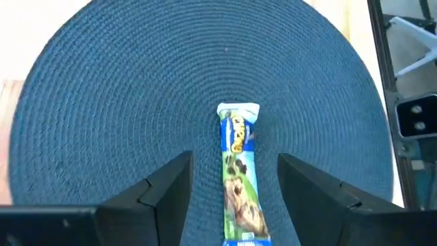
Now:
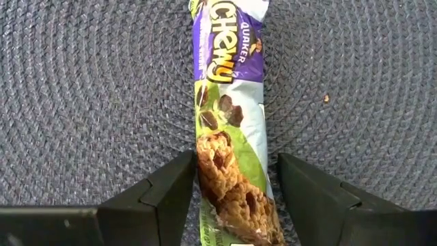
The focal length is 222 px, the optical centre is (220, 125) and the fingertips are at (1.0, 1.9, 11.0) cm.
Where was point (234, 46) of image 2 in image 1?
[243, 136]
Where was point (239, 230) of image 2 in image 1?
[246, 225]
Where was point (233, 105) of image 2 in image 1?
[242, 164]
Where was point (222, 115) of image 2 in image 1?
[237, 168]
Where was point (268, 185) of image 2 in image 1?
[259, 204]
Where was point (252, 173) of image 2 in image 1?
[252, 198]
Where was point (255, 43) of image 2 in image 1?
[252, 134]
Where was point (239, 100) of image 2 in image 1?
[245, 162]
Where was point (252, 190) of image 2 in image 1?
[252, 205]
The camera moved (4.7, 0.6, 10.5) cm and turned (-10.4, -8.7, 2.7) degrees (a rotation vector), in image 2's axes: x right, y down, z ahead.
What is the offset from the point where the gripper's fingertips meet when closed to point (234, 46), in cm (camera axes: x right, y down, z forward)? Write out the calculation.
Match in image 1: (243, 136)
Lens distortion: small
With the camera's turn undone = (243, 136) rotated by (10.4, 8.7, -2.7) degrees = (278, 93)
Parallax in y = 93 − 46 = 47 px
Pixels from centre = 93 − 125 = -32 px
Depth = (focal length × move down − pixels from centre × move ahead) / parallax = (222 × 0.6 − (-32) × 10.5) / 47 = (133.2 − (-336)) / 47 = 469.2 / 47 = 10.0 cm
Right of the camera = (x − centre x) × depth / focal length = (234 − 220) × 10.0 / 222 = 0.6 cm
Down from the camera = (y − centre y) × depth / focal length = (46 − 125) × 10.0 / 222 = -3.6 cm
Offset = (right, down, depth) − fingertips = (0.6, -3.6, 10.0) − (1.0, 1.9, 11.0) = (-0.4, -5.5, -1.0) cm
Would closing now pinch that exact spot? no
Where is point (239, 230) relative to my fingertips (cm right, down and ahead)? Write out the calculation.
Match in image 1: (246, 225)
Lens distortion: small
With the camera's turn undone = (246, 225) rotated by (10.4, 8.7, -2.7) degrees = (282, 180)
Parallax in y = 180 − 230 = -50 px
Pixels from centre = 180 − 125 = 55 px
Depth = (focal length × move down − pixels from centre × move ahead) / parallax = (222 × 0.6 − 55 × 10.5) / (-50) = (133.2 − 577.5) / (-50) = -444.3 / (-50) = 8.9 cm
Right of the camera = (x − centre x) × depth / focal length = (239 − 220) × 8.9 / 222 = 0.8 cm
Down from the camera = (y − centre y) × depth / focal length = (230 − 125) × 8.9 / 222 = 4.2 cm
Offset = (right, down, depth) − fingertips = (0.8, 4.2, 8.9) − (1.0, 1.9, 11.0) = (-0.2, 2.3, -2.1) cm
Would closing now pinch that exact spot? maybe
